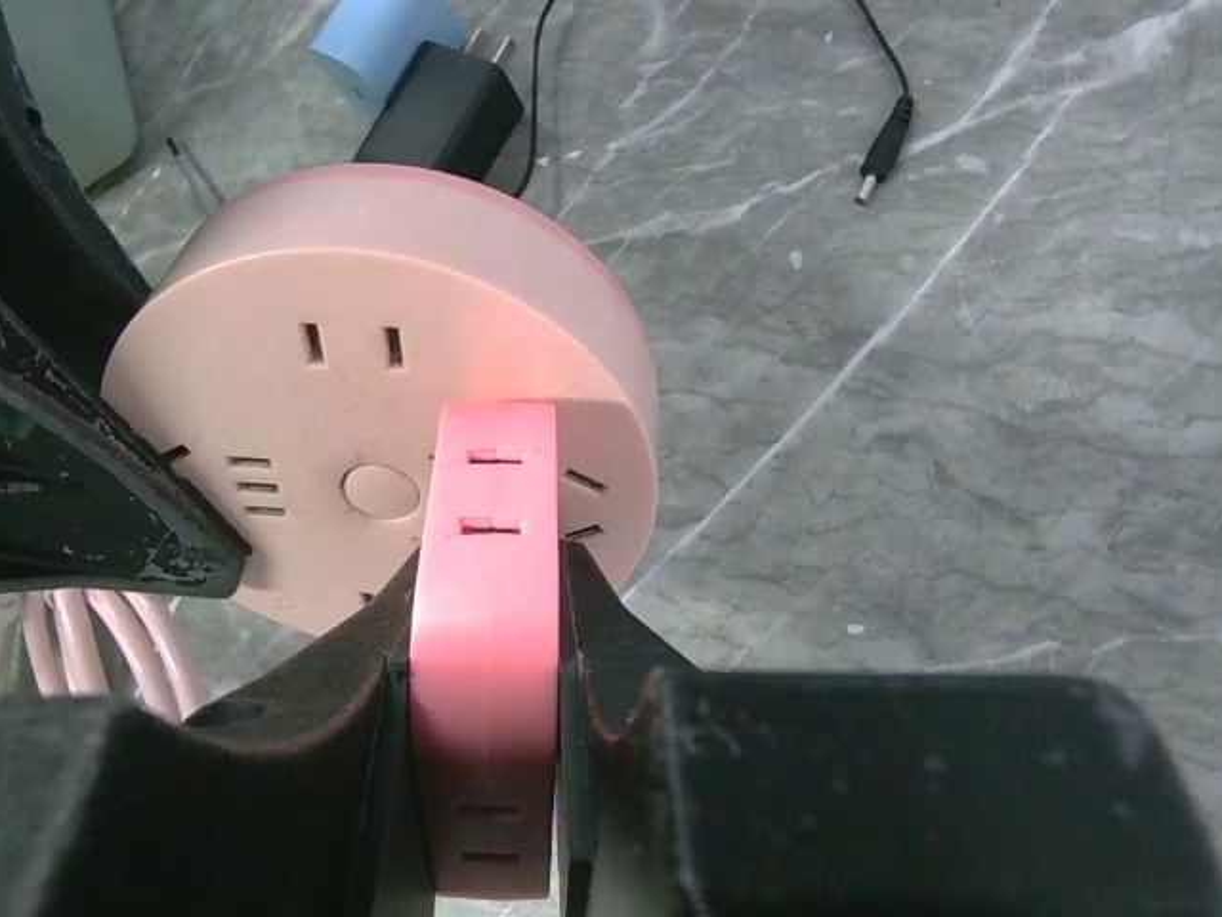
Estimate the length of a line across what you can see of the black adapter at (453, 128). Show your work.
Physical span ≈ 3.9 cm
Edges: (393, 93), (497, 154)
Span in the image = √((497 − 393)² + (154 − 93)²) = 121 px
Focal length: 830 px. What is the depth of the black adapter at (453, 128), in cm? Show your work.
Distance from the camera = focal length × physical span ÷ span in the image = 830 × 3.9 ÷ 121 = 26.8 cm
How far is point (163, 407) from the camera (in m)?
0.140
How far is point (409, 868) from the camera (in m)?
0.103
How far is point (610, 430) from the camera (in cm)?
13.3
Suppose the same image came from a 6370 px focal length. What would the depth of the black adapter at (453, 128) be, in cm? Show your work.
Distance from the camera = focal length × physical span ÷ span in the image = 6370 × 3.9 ÷ 121 = 205.3 cm
